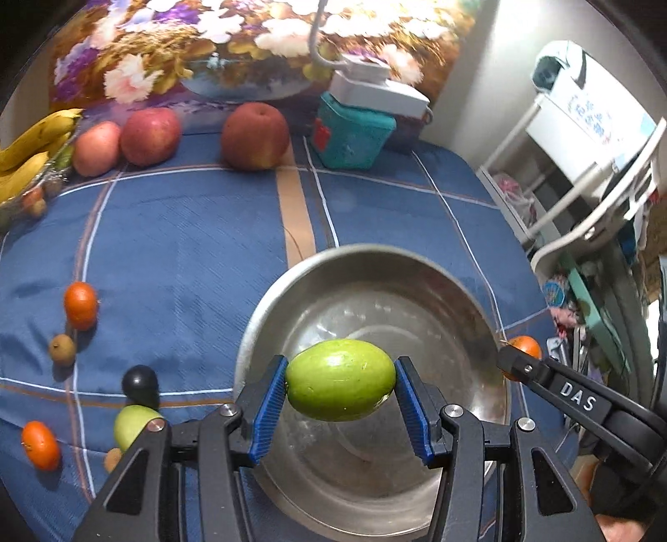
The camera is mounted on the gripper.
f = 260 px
Measured from the camera, the farther of the green fruit at (341, 380) and the steel bowl at (266, 308) is the steel bowl.
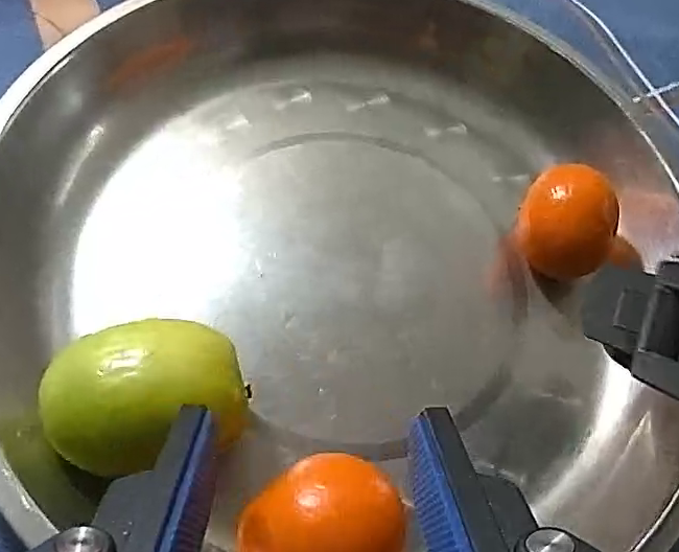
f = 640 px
Measured from the camera, the farther of the green fruit at (140, 396) and the steel bowl at (662, 145) is the steel bowl.
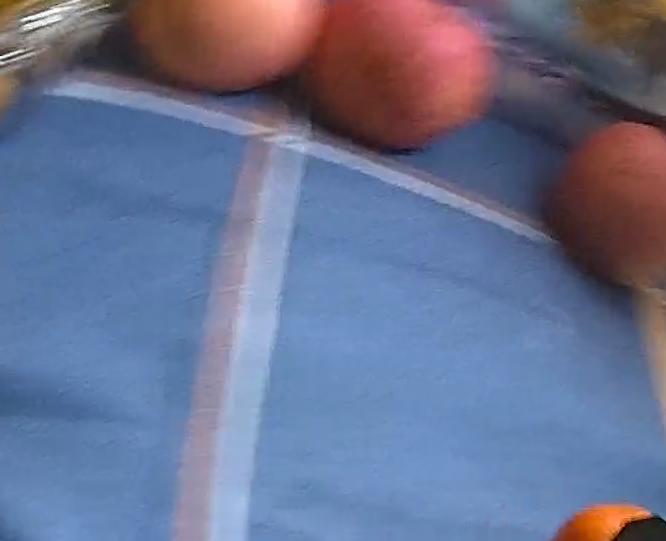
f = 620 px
Measured from the camera, the farther of the point at (466, 475) and the point at (584, 193) is the point at (584, 193).
